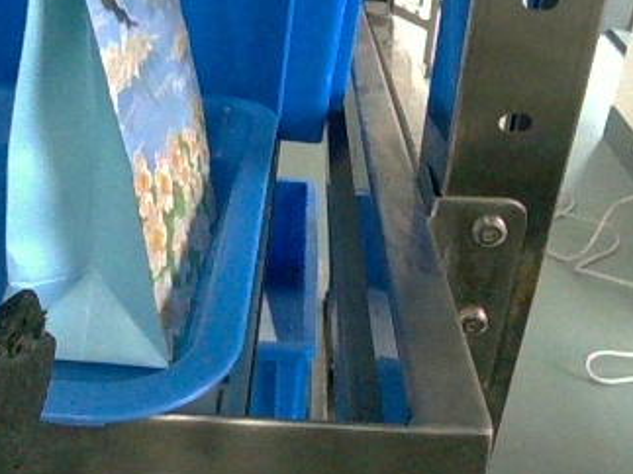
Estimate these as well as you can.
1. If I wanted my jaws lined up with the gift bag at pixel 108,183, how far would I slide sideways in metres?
0.069 m left
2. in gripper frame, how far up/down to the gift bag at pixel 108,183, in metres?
0.056 m down
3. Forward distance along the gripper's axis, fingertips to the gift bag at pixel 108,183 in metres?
0.117 m
